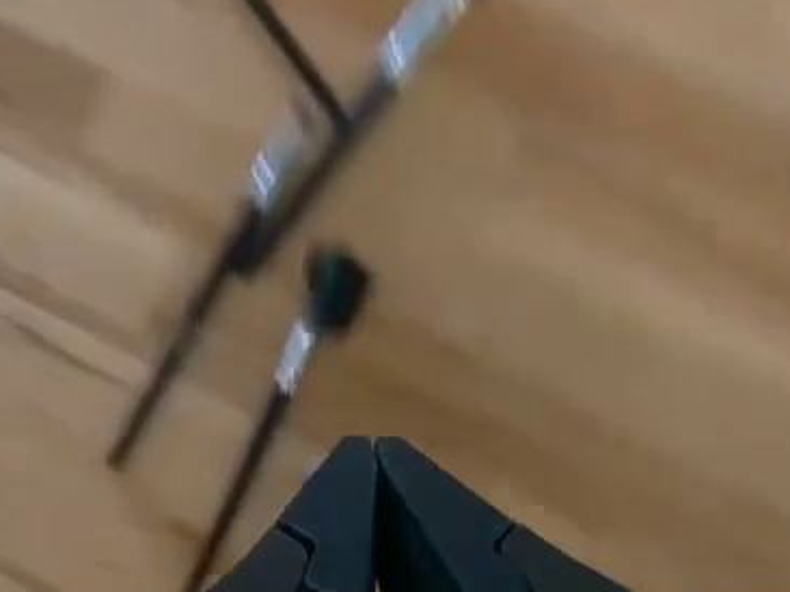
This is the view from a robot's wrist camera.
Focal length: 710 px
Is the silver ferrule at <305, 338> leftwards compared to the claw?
yes
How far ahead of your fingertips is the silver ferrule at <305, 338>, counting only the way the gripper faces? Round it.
about 5 in
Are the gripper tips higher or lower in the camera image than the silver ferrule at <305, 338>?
lower
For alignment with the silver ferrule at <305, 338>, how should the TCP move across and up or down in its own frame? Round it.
left 1 in; down 1 in
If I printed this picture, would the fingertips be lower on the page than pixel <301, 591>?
no
